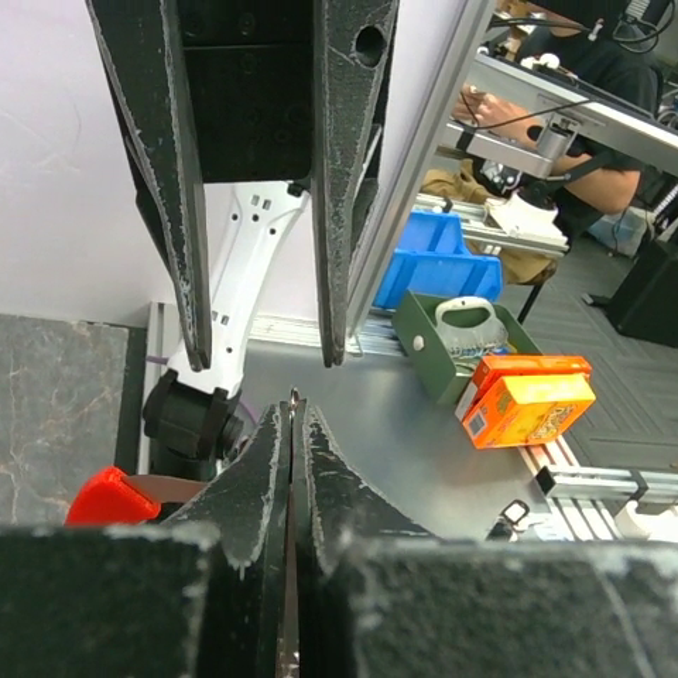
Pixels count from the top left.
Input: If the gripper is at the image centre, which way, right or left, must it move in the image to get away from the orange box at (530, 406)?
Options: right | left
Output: left
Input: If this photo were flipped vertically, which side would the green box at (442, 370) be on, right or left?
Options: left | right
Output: right
